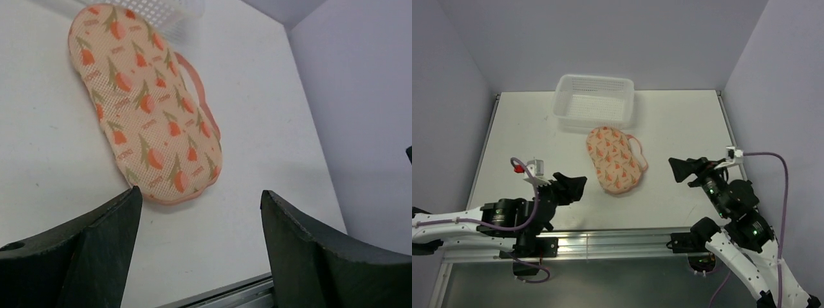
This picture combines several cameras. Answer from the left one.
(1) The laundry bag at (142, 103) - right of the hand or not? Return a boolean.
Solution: false
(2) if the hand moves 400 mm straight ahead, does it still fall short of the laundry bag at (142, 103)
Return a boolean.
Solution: false
